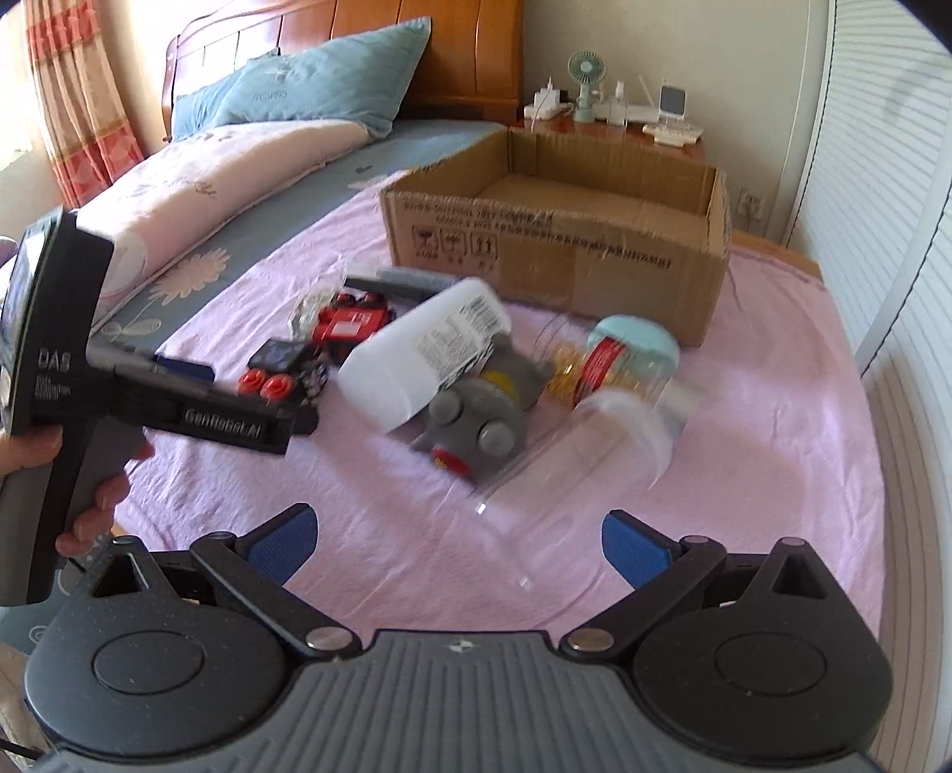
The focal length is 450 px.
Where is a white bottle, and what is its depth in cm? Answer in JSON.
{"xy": [391, 377], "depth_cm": 20.3}
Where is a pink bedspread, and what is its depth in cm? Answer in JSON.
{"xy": [778, 455], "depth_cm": 21.7}
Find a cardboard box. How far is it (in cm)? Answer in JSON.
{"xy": [586, 226], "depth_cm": 25.1}
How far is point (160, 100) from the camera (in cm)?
153.2
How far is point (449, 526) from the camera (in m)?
0.21
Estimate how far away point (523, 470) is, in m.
0.23
